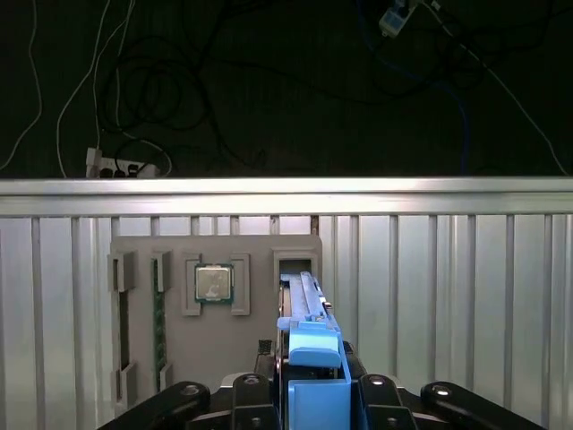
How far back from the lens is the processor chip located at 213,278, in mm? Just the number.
333

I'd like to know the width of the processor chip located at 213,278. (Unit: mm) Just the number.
33

